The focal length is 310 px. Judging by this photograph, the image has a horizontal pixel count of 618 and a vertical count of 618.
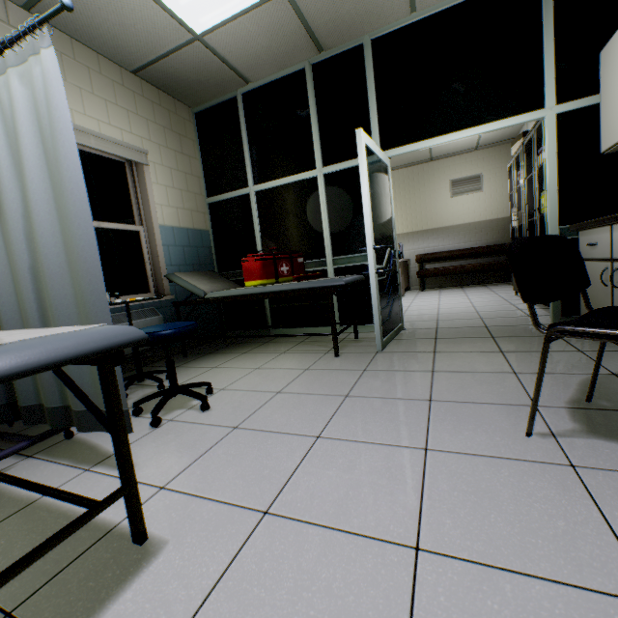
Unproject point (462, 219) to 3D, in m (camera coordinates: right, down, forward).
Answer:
(3.94, -2.30, 7.96)

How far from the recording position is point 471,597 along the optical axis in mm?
734

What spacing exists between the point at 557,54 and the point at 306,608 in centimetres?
430

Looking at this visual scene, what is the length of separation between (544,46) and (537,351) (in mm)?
2771

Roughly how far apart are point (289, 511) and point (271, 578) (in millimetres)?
237

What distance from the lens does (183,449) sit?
61.6 inches

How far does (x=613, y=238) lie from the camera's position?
2.18 m

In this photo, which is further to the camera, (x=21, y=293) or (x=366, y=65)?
(x=366, y=65)

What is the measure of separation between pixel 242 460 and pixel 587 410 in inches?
64.8

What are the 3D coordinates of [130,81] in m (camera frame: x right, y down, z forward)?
(-2.03, -2.59, 3.53)

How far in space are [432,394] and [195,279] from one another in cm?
287

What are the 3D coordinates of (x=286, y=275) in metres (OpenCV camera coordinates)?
(-0.25, -0.37, 3.40)

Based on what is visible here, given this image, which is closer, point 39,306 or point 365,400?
point 39,306

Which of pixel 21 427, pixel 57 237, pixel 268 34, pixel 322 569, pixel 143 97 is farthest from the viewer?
pixel 143 97

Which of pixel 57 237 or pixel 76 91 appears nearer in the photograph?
pixel 57 237

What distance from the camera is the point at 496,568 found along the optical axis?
0.79m

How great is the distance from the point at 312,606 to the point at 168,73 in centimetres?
478

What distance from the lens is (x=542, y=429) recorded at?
1.37 metres

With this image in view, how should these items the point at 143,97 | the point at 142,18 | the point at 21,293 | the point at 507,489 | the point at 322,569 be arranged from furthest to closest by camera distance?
1. the point at 143,97
2. the point at 142,18
3. the point at 21,293
4. the point at 507,489
5. the point at 322,569

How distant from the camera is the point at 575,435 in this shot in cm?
130

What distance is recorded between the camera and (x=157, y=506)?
1173 mm

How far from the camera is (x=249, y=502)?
1.14 metres

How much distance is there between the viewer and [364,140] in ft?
8.91
